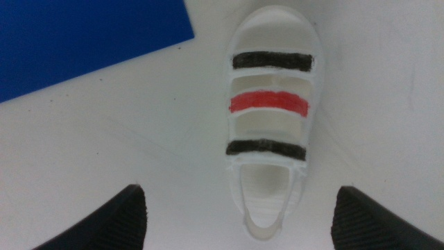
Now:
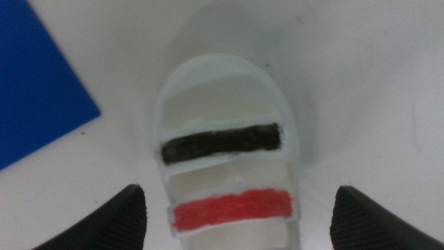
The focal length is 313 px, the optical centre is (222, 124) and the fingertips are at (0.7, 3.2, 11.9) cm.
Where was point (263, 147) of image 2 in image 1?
[298, 68]
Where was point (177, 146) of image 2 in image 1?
[244, 57]
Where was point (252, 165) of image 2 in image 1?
[288, 81]
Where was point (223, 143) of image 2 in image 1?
[274, 60]
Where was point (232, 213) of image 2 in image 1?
[269, 102]
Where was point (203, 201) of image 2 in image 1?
[252, 92]
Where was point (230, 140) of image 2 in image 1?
[278, 59]
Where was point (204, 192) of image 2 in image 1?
[254, 88]
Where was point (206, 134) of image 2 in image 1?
[264, 53]
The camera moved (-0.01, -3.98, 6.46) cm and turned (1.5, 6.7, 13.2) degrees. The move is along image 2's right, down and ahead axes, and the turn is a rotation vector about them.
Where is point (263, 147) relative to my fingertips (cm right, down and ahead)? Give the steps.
Match in image 1: (298, 68)
Lens distortion: small
Corrected for the turn = (298, 68) rotated by (-1.5, -6.7, -13.2) degrees = (247, 66)
Parallax in y = 66 - 147 = -81 px
Pixels from centre = 66 - 124 = -58 px
Depth = (focal length * move down - pixels from centre * move ahead) / parallax = (313 * (-3.98) - (-58) * 6.46) / (-81) = (-1245.74 - (-374.68)) / (-81) = -871.06 / (-81) = 10.8 cm
Right of the camera = (x - centre x) * depth / focal length = (263 - 222) * 10.8 / 313 = 1.4 cm
Down from the camera = (y - centre y) * depth / focal length = (147 - 124) * 10.8 / 313 = 0.8 cm
From the fingertips = (right, down, depth) - fingertips = (1.4, 0.8, 10.8) - (0.7, 3.2, 11.9) = (0.7, -2.4, -1.1) cm
Between the fingers? no
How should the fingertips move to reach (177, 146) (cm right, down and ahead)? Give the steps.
Match in image 1: (244, 57)
Lens distortion: small
Corrected for the turn = (244, 57) rotated by (-1.5, -6.7, -13.2) degrees = (193, 66)
Parallax in y = 66 - 146 = -80 px
Pixels from centre = 66 - 124 = -58 px
Depth = (focal length * move down - pixels from centre * move ahead) / parallax = (313 * (-3.98) - (-58) * 6.46) / (-80) = (-1245.74 - (-374.68)) / (-80) = -871.06 / (-80) = 10.9 cm
Right of the camera = (x - centre x) * depth / focal length = (177 - 222) * 10.9 / 313 = -1.6 cm
Down from the camera = (y - centre y) * depth / focal length = (146 - 124) * 10.9 / 313 = 0.8 cm
From the fingertips = (right, down, depth) - fingertips = (-1.6, 0.8, 10.9) - (0.7, 3.2, 11.9) = (-2.3, -2.4, -1.0) cm
Between the fingers? no
